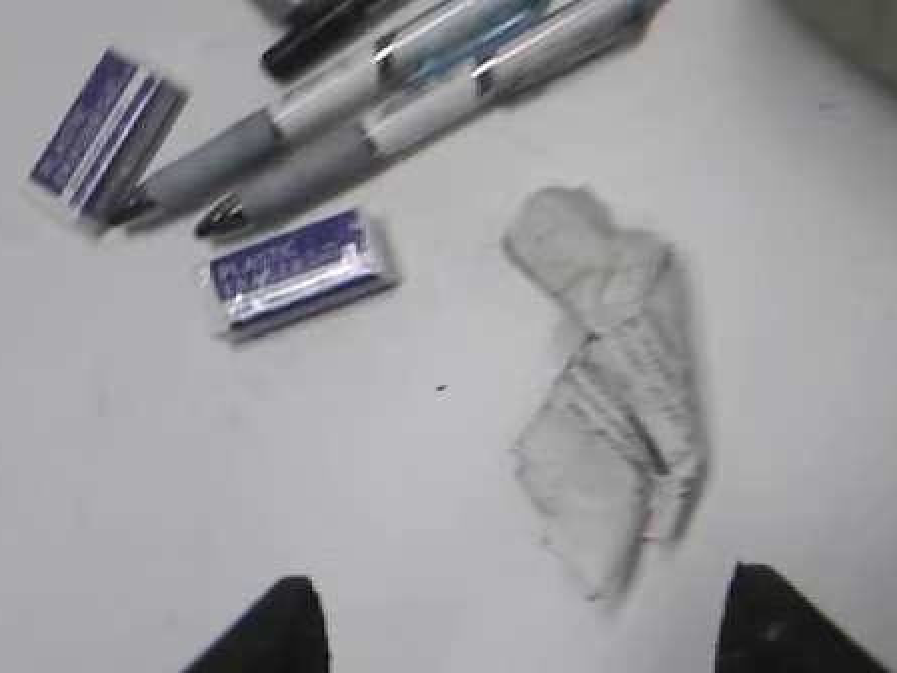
### Would you mind estimating how wide the blue eraser is (inches)? Return JSON.
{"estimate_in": 0.8}

### how big is the blue eraser lengthwise
Answer in inches. Return JSON.
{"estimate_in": 1.9}

### If you stretched a string from the waste paper at (611,401) straight to the blue eraser at (295,271), how long would it be (inches)? Return JSON.
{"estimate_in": 3.5}

### What's the range from the camera to the blue eraser (inches)? Return JSON.
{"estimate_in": 9.9}

